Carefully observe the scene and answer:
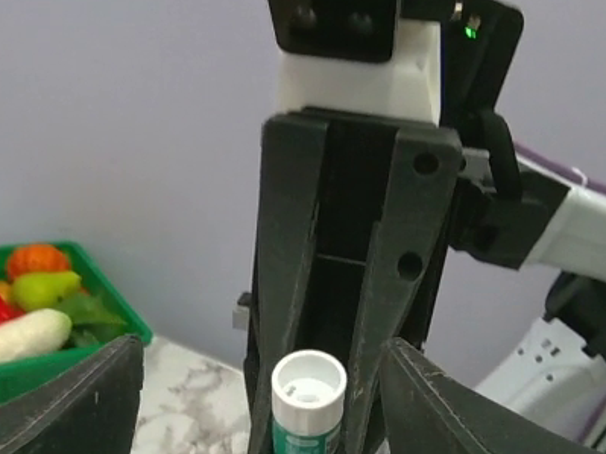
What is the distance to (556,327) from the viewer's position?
503mm

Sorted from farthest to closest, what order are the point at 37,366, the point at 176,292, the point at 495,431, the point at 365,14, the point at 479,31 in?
1. the point at 176,292
2. the point at 37,366
3. the point at 479,31
4. the point at 365,14
5. the point at 495,431

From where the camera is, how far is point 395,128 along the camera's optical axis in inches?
8.01

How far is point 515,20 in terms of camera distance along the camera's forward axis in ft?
0.91

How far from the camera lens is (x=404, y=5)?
197 millimetres

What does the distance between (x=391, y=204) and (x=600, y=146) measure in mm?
573

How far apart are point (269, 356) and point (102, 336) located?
0.58 metres

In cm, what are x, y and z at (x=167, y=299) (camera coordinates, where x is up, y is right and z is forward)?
(-10.9, -20.1, 87.2)

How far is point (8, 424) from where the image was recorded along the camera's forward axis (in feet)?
0.28

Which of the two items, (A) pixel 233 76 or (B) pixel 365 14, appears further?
(A) pixel 233 76

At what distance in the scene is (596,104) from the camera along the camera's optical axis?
0.66m

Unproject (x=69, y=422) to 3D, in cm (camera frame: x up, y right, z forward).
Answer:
(-3.2, -3.9, 9.5)

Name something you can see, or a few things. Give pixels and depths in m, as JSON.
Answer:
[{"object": "glue stick", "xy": [307, 445], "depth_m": 0.153}]

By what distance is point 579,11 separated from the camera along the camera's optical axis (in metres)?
0.64

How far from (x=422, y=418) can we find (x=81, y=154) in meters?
0.81

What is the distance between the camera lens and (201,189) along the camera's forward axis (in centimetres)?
80.2

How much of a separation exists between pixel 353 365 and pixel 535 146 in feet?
1.91

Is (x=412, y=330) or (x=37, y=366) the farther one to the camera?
(x=37, y=366)
